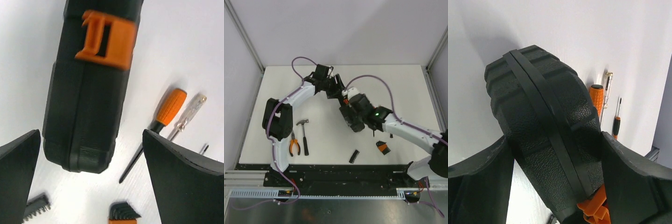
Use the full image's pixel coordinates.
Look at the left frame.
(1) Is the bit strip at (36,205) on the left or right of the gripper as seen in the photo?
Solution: left
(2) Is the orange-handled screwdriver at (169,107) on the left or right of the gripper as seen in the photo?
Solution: right
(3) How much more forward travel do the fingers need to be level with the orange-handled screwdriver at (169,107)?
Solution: about 113 millimetres
